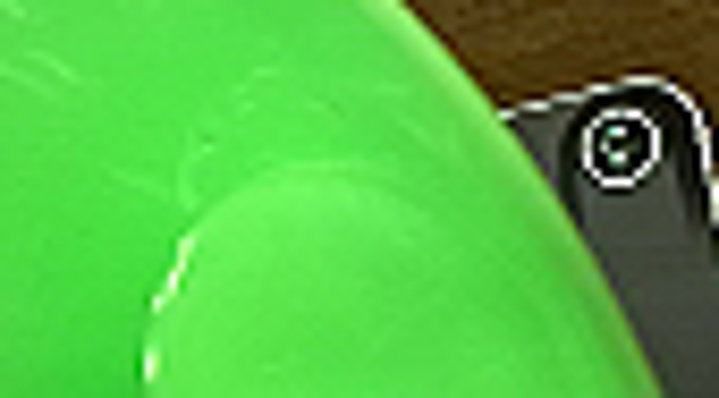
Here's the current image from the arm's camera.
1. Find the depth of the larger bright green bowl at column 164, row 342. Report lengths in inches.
About 7.7 inches
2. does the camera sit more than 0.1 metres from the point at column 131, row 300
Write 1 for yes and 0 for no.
1
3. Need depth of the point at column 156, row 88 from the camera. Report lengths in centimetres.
About 17.5 centimetres
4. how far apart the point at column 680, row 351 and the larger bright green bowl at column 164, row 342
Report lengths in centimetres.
About 41.4 centimetres
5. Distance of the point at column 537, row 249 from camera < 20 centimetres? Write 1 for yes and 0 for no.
1
